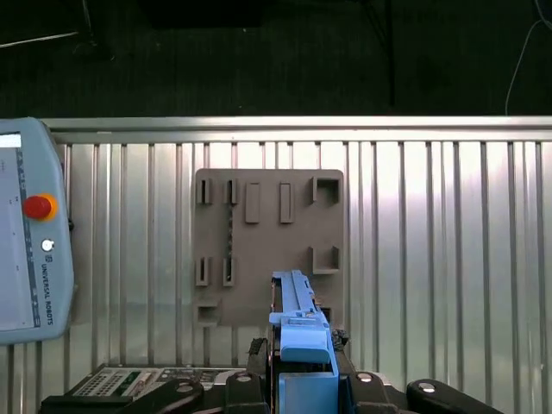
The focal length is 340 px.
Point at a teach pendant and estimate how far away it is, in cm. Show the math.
Pixel: (26, 233)
Edges: (37, 119), (37, 340)
Size in the image = 340 - 119 = 221 px
Physical size ≈ 29.0 cm
Depth = focal length · physical size / size in the image = 340 · 29.0 / 221 = 44.6 cm
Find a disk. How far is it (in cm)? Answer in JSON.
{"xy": [297, 323], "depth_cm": 14.3}
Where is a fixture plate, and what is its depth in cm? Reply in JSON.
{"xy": [260, 251], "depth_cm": 47.2}
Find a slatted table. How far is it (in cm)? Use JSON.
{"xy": [448, 258], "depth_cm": 48.1}
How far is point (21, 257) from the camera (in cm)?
44.5
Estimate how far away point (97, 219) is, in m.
0.48
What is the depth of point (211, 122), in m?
0.48
